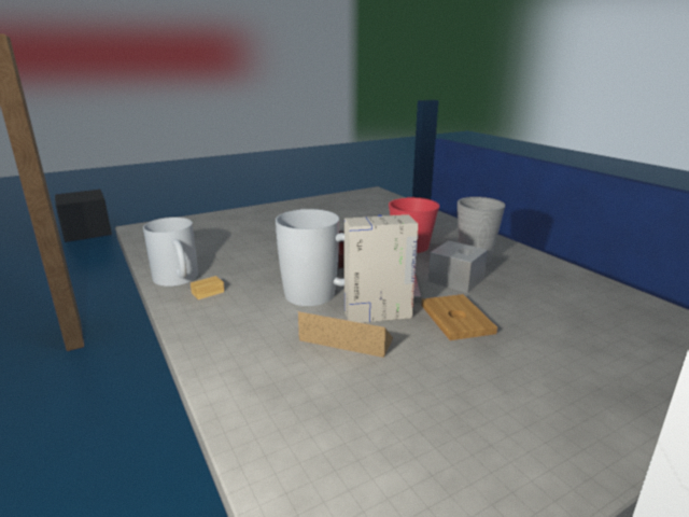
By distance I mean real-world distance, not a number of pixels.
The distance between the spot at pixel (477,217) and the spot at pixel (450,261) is 10.1 centimetres.
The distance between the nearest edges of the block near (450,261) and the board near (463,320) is 2.6 centimetres.
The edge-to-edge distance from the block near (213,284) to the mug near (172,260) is 1.4 centimetres.
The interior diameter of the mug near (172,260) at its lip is 6.8 centimetres.
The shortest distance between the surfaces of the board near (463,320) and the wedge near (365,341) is 6.5 centimetres.
